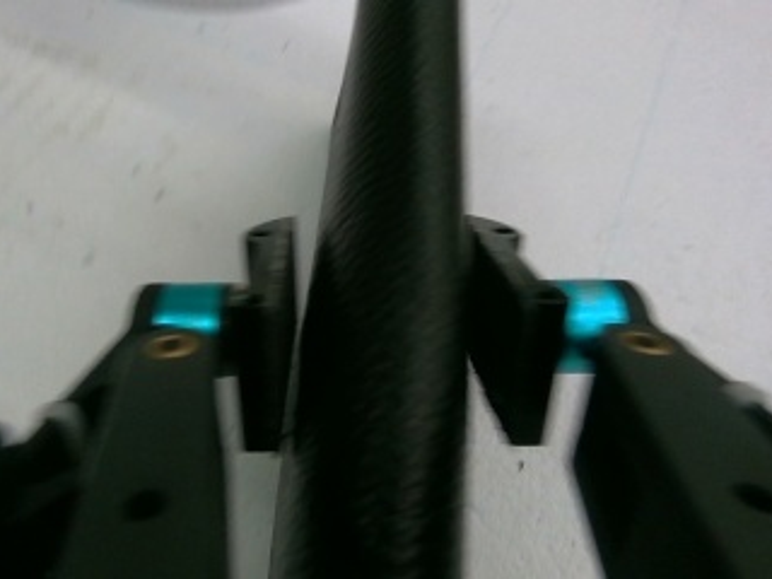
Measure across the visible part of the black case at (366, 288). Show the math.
Real size: about 2.7 cm
Opposite edges: (312, 287), (464, 291)
Size in the image = sqrt((464 - 312)^2 + (291 - 287)^2) = 152 px
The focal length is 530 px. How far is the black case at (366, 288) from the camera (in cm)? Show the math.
Distance = focal length * real size / size in the image = 530 * 2.7 / 152 = 9.4 cm
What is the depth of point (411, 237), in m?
0.092
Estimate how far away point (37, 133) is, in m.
0.195
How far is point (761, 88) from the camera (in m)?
0.216
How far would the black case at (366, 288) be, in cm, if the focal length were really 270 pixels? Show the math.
Distance = focal length * real size / size in the image = 270 * 2.7 / 152 = 4.8 cm
